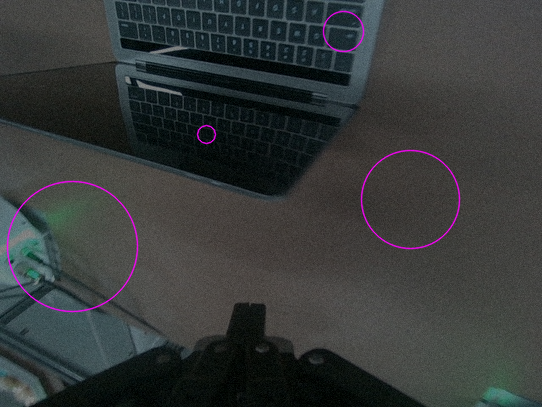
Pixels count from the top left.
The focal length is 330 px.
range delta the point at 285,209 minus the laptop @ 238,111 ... 12 cm
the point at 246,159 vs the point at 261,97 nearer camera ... The point at 246,159
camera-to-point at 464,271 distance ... 36 cm
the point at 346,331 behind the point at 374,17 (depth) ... 21 cm
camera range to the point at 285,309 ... 51 cm
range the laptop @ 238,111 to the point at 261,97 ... 4 cm
